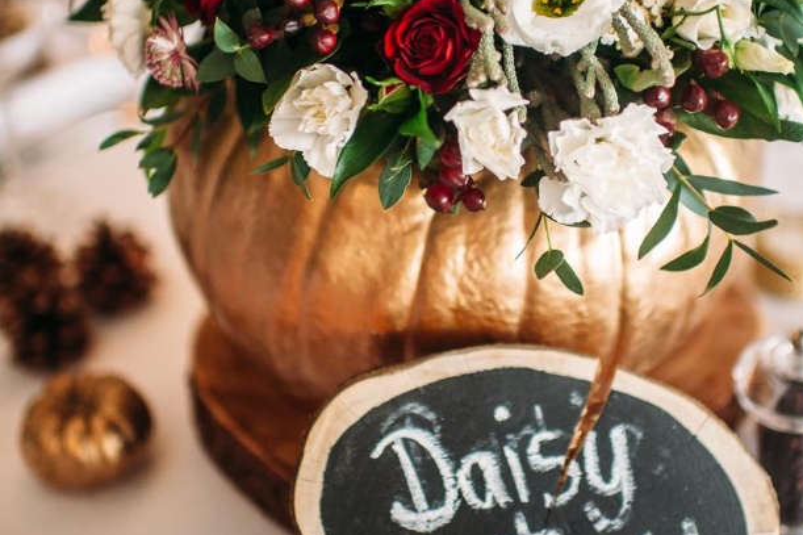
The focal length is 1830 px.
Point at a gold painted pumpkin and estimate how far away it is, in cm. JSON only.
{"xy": [430, 271], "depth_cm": 73.5}
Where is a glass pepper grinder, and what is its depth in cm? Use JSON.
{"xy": [797, 426], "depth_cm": 77.4}
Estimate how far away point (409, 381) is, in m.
0.707
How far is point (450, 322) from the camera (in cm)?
74.2
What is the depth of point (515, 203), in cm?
73.1
